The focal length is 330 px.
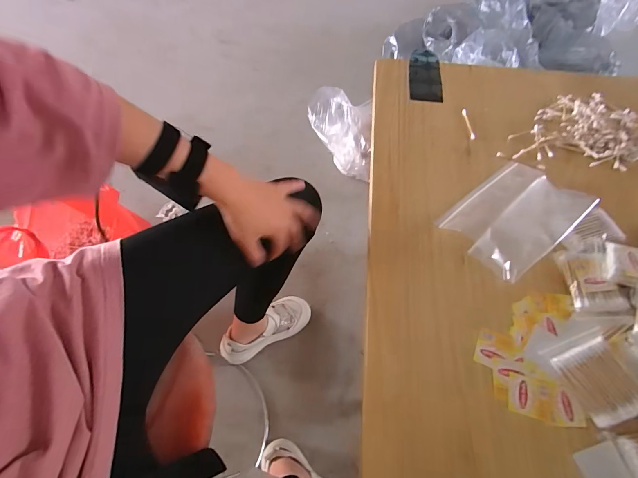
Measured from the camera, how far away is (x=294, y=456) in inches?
28.94

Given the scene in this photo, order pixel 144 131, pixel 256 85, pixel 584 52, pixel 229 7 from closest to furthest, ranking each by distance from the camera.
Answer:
pixel 144 131
pixel 584 52
pixel 256 85
pixel 229 7

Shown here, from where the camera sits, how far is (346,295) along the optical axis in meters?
1.010

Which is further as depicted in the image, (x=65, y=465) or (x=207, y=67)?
(x=207, y=67)

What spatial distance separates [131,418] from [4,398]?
0.148 m

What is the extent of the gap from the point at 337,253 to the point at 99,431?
0.841m

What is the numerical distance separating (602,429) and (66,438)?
0.517 metres

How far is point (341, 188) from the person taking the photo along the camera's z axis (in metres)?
1.226

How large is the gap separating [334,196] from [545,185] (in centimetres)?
77.8

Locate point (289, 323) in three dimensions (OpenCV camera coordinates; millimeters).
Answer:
(-79, 230, 895)

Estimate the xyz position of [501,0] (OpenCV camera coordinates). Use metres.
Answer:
(0.732, -0.959, 1.325)

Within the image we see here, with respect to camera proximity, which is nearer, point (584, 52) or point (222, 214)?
point (222, 214)

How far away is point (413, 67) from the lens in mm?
663

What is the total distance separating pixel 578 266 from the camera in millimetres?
415

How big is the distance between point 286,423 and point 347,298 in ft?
1.234

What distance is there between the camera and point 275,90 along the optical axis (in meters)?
1.531

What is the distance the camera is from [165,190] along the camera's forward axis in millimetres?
410

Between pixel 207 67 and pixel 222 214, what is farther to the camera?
pixel 207 67

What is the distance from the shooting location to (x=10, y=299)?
30.9cm

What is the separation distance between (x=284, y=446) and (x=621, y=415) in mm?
656

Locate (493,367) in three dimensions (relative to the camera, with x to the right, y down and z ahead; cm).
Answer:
(19.7, 14.5, 37.1)

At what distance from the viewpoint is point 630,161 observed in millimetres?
529

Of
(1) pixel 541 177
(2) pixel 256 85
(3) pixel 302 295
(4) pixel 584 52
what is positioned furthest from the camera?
(2) pixel 256 85
